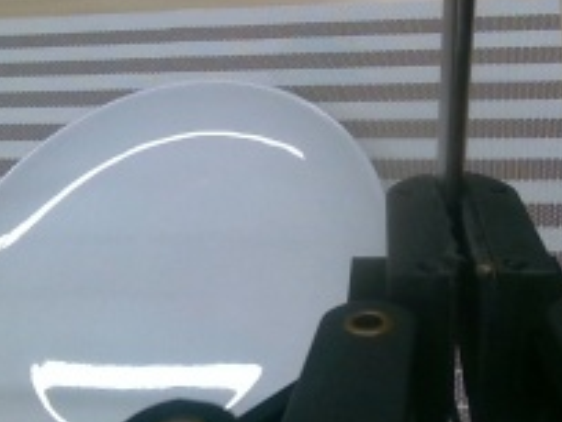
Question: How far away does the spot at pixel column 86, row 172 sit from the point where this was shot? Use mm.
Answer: Around 311 mm.

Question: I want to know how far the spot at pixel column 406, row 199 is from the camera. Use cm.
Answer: Around 10.0 cm.

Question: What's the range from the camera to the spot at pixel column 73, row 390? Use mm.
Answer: The depth is 261 mm.

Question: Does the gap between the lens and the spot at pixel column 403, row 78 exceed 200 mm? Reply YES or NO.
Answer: YES

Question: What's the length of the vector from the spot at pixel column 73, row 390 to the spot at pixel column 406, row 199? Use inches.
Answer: 8.0 in

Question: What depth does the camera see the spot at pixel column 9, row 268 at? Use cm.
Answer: 29.7 cm.

